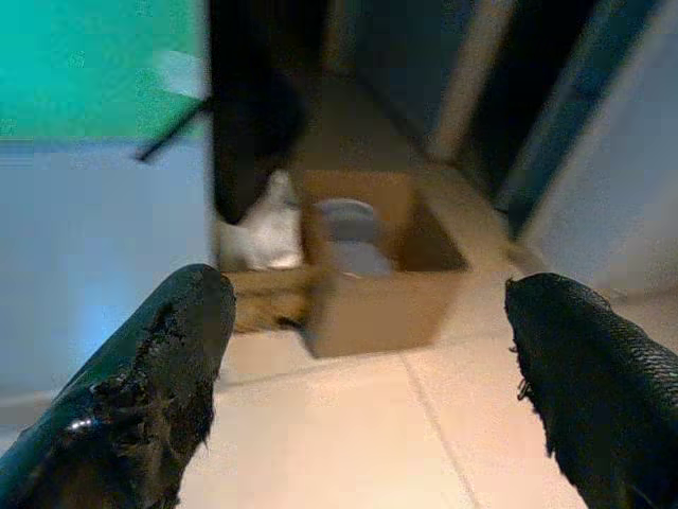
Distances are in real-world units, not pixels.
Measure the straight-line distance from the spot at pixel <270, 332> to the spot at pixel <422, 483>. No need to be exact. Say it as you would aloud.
forty-six centimetres
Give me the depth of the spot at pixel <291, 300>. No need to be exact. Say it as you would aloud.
ninety-eight centimetres
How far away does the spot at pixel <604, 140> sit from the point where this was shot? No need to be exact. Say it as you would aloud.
one hundred three centimetres
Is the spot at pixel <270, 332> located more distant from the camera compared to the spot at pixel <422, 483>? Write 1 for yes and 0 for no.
1
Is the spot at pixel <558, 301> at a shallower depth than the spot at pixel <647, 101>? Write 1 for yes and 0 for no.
1
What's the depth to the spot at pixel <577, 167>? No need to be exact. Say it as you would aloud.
one hundred ten centimetres
